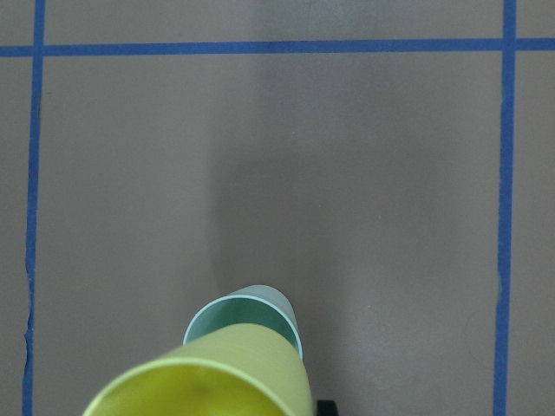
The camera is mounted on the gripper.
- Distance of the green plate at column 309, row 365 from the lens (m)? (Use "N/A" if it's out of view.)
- N/A
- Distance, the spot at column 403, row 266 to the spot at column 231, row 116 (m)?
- 0.183 m
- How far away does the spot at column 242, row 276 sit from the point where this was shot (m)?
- 0.328 m
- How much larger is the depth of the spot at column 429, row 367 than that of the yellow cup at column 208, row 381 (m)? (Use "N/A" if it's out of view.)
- 0.147 m
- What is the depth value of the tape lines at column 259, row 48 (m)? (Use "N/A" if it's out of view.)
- 0.327 m
